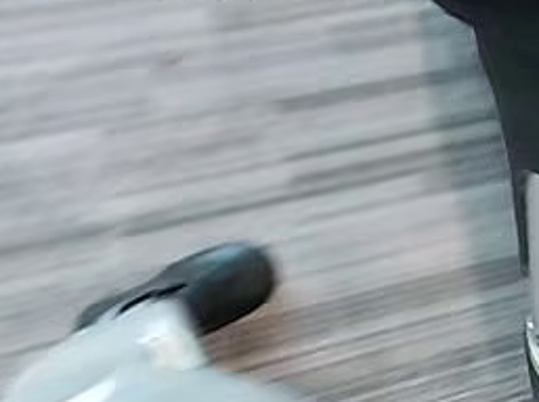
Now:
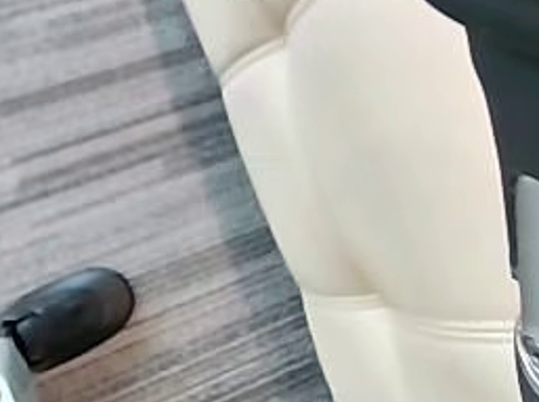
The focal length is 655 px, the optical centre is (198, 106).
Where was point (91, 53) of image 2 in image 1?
[357, 62]
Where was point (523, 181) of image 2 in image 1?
on the gripper
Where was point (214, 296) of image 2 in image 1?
[456, 316]
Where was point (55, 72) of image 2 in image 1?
[323, 76]
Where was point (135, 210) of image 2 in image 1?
[388, 221]
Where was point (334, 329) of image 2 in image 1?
out of view
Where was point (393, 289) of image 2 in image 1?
out of view
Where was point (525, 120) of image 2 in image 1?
on the gripper
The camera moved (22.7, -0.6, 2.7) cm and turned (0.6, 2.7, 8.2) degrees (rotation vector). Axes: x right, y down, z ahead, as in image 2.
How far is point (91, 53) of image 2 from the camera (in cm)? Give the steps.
Match in image 1: (357, 62)
Lens distortion: small
Without the rotation = (357, 62) rotated by (-0.6, -2.7, -8.2) degrees = (317, 49)
Parallax in x = 317 - 91 = 226 px
Pixels from centre = 317 - 198 = 119 px
Depth = (focal length × move right - pixels from centre × move ahead) / parallax = (655 × 22.7 - 119 × 2.7) / 226 = (14868.5 - 321.3) / 226 = 14547.2 / 226 = 64.4 cm
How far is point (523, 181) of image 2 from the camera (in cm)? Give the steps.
Match in image 1: it moves with the camera, so can't triangulate
Depth by eye ≈ 6.7 cm
